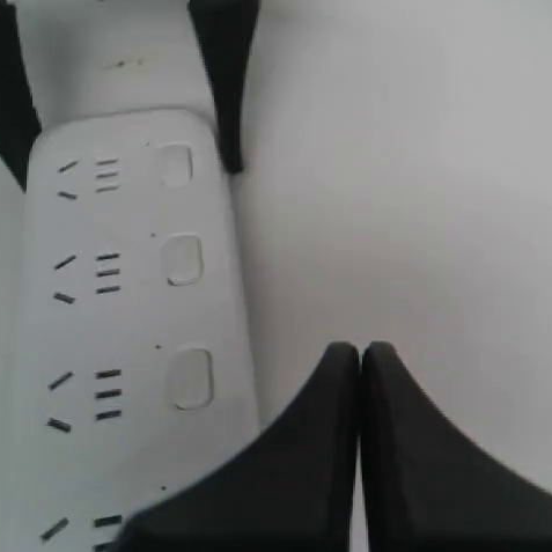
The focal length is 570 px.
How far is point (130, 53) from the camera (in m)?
0.283
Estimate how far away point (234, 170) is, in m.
0.235
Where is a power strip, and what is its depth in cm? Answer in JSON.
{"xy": [135, 388], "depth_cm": 17.6}
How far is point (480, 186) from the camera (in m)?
0.243
